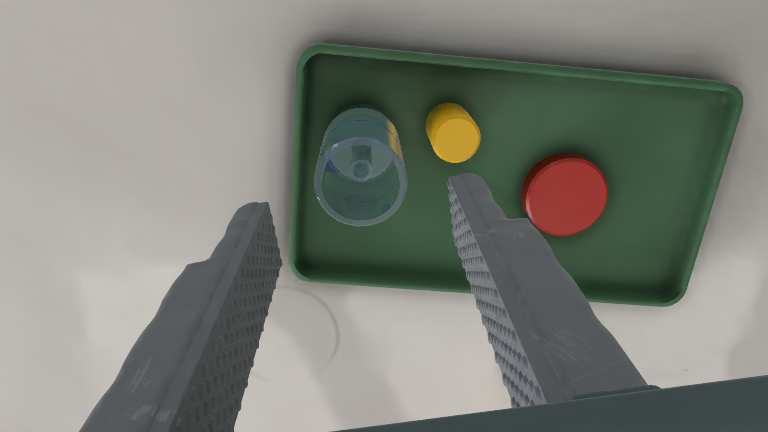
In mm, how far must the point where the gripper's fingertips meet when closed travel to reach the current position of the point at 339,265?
146

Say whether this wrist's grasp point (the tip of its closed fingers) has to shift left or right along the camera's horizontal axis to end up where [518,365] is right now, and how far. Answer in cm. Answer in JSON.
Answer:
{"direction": "right", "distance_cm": 3.2}

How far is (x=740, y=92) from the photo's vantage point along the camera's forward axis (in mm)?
309

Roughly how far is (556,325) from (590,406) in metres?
0.037

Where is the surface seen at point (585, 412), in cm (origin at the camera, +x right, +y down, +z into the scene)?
(2.5, 2.4, 7.5)

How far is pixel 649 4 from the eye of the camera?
309mm

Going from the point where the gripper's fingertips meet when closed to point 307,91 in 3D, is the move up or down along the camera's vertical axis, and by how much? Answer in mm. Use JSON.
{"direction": "up", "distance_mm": 66}

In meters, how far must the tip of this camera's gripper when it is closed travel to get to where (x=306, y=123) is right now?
0.126

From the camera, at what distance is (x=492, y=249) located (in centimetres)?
14.6

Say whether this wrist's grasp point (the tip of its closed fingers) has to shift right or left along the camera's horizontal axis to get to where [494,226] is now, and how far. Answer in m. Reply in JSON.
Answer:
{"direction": "right", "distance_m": 0.036}

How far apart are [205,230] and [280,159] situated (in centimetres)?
6.2

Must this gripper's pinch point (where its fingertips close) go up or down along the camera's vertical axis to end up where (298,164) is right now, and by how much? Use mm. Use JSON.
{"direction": "up", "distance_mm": 29}

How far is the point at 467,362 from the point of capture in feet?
1.261

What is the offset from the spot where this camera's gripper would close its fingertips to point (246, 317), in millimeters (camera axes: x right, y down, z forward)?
(-28, 24, -54)

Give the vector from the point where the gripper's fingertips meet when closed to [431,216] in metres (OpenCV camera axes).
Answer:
(0.034, -0.001, 0.134)

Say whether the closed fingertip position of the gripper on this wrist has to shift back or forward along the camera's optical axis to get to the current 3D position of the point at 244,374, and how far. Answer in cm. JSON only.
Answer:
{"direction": "back", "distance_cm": 6.0}

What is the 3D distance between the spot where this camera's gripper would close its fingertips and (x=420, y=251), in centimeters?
14.6

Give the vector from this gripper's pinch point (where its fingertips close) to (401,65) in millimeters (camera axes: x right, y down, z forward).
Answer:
(16, -79, 102)

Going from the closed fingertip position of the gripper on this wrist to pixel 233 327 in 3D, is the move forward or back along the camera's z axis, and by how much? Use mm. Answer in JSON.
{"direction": "back", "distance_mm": 64}

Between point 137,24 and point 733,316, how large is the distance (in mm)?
385
